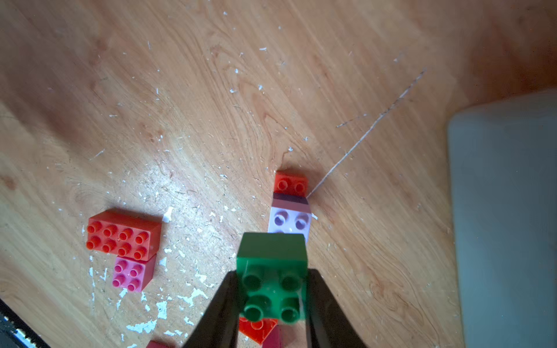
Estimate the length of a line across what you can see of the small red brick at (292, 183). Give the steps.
Actual span ≈ 3.2 cm
Endpoints: (274, 181), (307, 186)
Span in the image = √((307 − 274)² + (186 − 181)²) = 33 px
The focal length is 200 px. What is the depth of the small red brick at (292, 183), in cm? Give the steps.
Distance from the camera = focal length × actual span ÷ span in the image = 200 × 3.2 ÷ 33 = 19.4 cm
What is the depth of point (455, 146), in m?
0.18
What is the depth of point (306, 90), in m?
0.19
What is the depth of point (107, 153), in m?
0.21
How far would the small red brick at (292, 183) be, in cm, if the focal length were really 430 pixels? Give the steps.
Distance from the camera = focal length × actual span ÷ span in the image = 430 × 3.2 ÷ 33 = 41.7 cm
